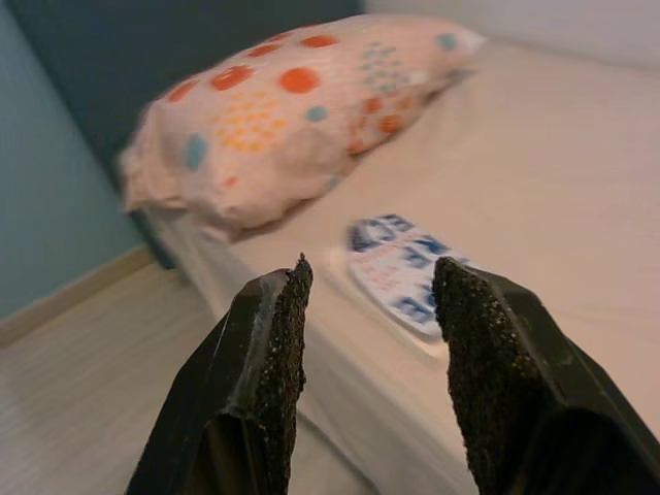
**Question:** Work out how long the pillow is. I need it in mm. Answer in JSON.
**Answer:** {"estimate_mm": 740}

